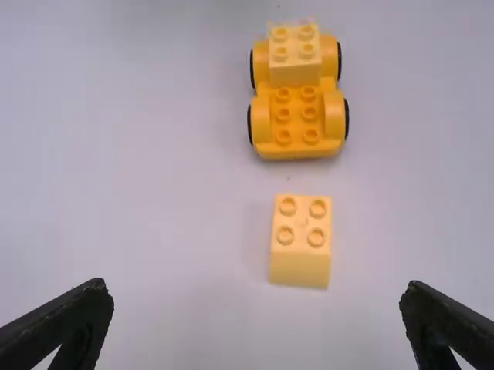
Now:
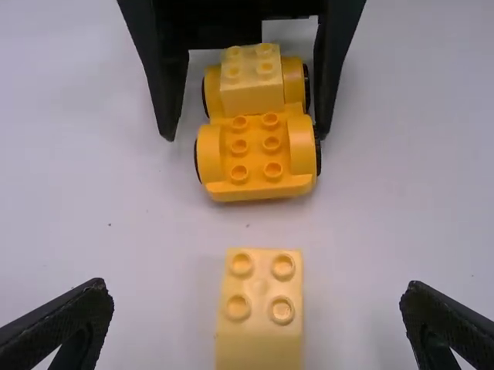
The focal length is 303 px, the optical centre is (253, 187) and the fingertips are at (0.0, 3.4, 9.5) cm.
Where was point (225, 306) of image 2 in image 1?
[276, 233]
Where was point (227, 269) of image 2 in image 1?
[277, 208]
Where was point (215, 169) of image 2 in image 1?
[265, 133]
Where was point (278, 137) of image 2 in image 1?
[314, 107]
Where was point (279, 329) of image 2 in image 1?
[314, 250]
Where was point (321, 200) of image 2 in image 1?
[346, 159]
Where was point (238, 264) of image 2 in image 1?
[285, 205]
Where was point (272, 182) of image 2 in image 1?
[310, 145]
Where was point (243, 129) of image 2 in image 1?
[286, 100]
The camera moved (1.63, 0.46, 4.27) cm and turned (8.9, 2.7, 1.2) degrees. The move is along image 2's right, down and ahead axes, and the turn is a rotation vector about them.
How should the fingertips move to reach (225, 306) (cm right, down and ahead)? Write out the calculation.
Same point in image 1: (276, 233)
Lens distortion: small
With the camera's turn undone = (276, 233) rotated by (-8.9, -2.7, -1.2) degrees = (264, 282)
Shift in x = 264 − 225 = 39 px
Pixels from centre = 264 − 253 = 11 px
Depth = (focal length × move right − pixels from centre × move ahead) / shift = (303 × 1.63 − 11 × 4.27) / 39 = (493.89 − 46.97) / 39 = 446.92 / 39 = 11.5 cm
Right of the camera = (x − centre x) × depth / focal length = (225 − 253) × 11.5 / 303 = -1.1 cm
Down from the camera = (y − centre y) × depth / focal length = (306 − 187) × 11.5 / 303 = 4.5 cm
Offset = (right, down, depth) − fingertips = (-1.1, 4.5, 11.5) − (0.0, 3.4, 9.5) = (-1.1, 1.1, 2.0) cm
Between the fingers? no
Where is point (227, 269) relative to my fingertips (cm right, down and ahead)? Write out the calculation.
Same point in image 1: (277, 208)
Lens distortion: small
With the camera's turn undone = (277, 208) rotated by (-8.9, -2.7, -1.2) degrees = (264, 256)
Shift in x = 264 − 227 = 37 px
Pixels from centre = 264 − 253 = 11 px
Depth = (focal length × move right − pixels from centre × move ahead) / shift = (303 × 1.63 − 11 × 4.27) / 37 = (493.89 − 46.97) / 37 = 446.92 / 37 = 12.1 cm
Right of the camera = (x − centre x) × depth / focal length = (227 − 253) × 12.1 / 303 = -1.0 cm
Down from the camera = (y − centre y) × depth / focal length = (269 − 187) × 12.1 / 303 = 3.3 cm
Offset = (right, down, depth) − fingertips = (-1.0, 3.3, 12.1) − (0.0, 3.4, 9.5) = (-1.0, -0.1, 2.6) cm
Between the fingers? no
